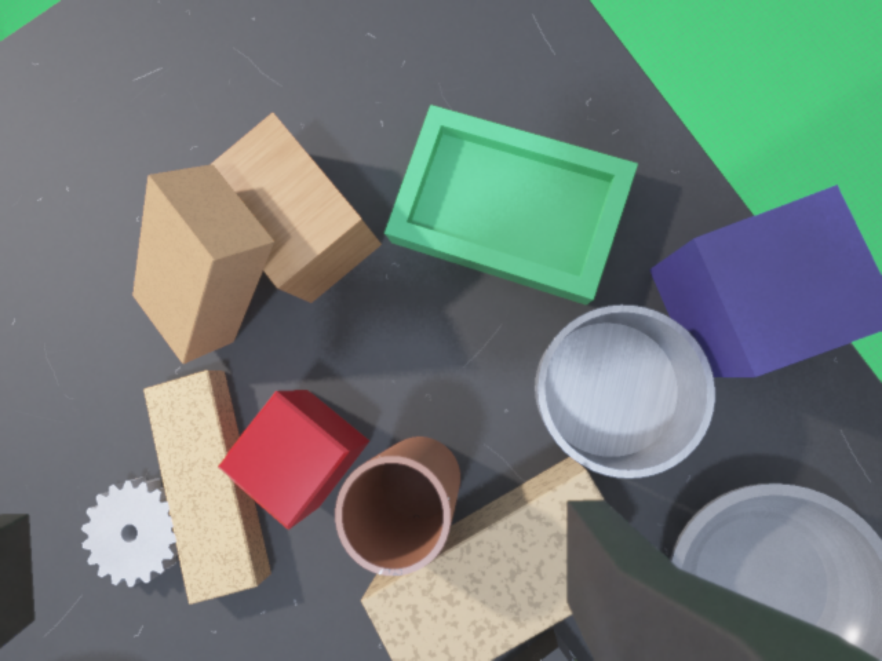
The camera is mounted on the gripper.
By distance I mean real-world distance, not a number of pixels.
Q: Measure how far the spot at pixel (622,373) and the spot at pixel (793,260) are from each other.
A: around 3.2 inches
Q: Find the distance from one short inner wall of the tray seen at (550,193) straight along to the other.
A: around 3.3 inches
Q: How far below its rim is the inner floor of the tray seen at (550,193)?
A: around 0.4 inches
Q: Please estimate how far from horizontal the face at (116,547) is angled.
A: around 1°
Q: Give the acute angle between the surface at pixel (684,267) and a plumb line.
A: around 0°
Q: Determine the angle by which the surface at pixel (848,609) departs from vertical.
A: around 48°
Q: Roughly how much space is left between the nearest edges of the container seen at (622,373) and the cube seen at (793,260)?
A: around 0.2 inches
